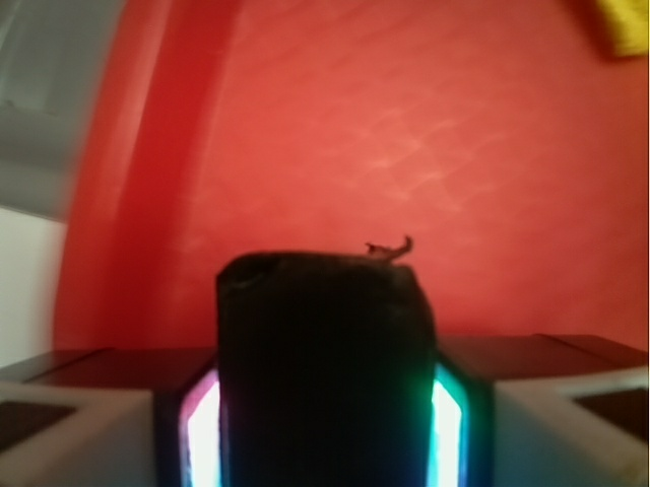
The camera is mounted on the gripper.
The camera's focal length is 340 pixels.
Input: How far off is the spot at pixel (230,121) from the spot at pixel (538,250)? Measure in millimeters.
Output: Estimated: 101 mm.
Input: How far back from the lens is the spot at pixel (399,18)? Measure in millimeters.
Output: Somewhere near 102 mm.
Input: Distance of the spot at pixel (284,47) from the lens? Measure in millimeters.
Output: Maybe 103 mm.
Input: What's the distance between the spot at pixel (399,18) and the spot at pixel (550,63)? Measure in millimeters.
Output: About 50 mm apart.
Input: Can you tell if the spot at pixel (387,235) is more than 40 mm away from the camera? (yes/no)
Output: Yes
